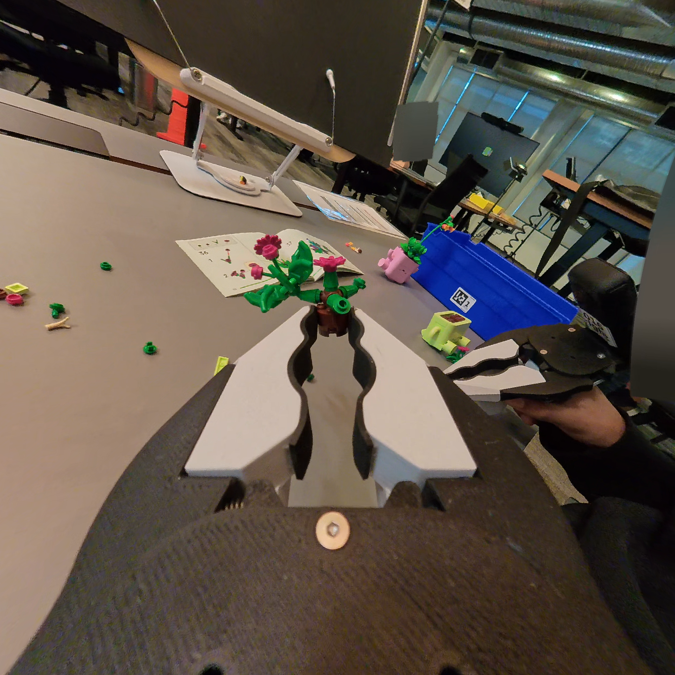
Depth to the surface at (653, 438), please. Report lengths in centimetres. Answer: about 201.7 cm
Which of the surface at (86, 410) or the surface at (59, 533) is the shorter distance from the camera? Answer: the surface at (59, 533)
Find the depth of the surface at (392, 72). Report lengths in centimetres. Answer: about 47.1 cm
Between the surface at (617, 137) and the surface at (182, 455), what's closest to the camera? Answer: the surface at (182, 455)
